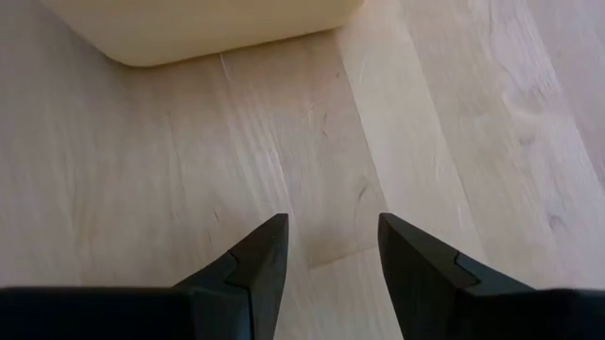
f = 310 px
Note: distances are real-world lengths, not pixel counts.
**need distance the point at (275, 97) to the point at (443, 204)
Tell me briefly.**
About 10.5 centimetres apart.

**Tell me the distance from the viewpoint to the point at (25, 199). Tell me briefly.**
About 12.7 centimetres.

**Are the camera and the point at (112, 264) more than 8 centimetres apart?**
yes

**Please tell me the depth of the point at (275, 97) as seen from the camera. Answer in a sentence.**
The camera is 15.7 centimetres from the point at (275, 97).

